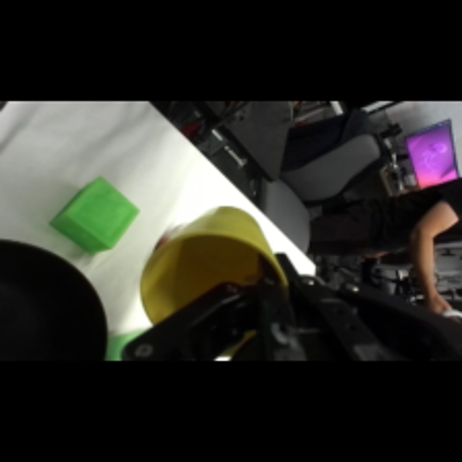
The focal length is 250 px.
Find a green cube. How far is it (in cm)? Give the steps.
Pixel: (95, 215)
Edge pixels: (72, 242), (120, 194)
Size in the image = √((120 - 72)² + (242 - 194)²) = 68 px
Actual size ≈ 7.4 cm
Depth = focal length · actual size / size in the image = 250 · 7.4 / 68 = 27.2 cm
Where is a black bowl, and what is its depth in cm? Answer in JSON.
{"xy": [42, 304], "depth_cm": 23.6}
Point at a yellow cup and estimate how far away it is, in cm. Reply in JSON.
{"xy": [211, 262], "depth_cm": 19.6}
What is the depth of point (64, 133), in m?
0.284
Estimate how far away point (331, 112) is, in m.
1.734
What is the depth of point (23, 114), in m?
0.258
